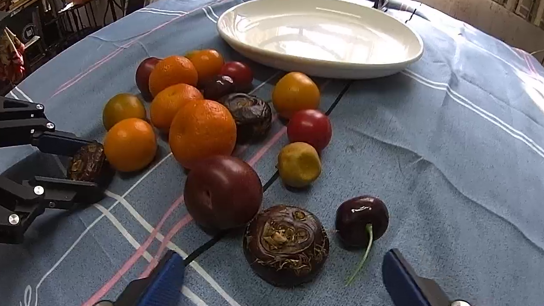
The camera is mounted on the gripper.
Question: Which is at less depth: the white plate @ (329, 37) or the small red fruit @ (309, 125)?
Answer: The small red fruit

Question: need width of the yellow fruit @ (298, 161)
Answer: 25mm

Question: For a two-finger grasp, how wide is the dark brown round fruit @ (285, 239)?
Answer: 40mm

Question: Camera-to-yellow fruit @ (298, 161) range?
Answer: 154mm

Question: Along the viewing direction, how far away is the dark brown round fruit @ (285, 239)?
Answer: 121mm

Question: From the dark brown round fruit @ (285, 239), how far is the small red fruit @ (309, 125)?
Answer: 82mm

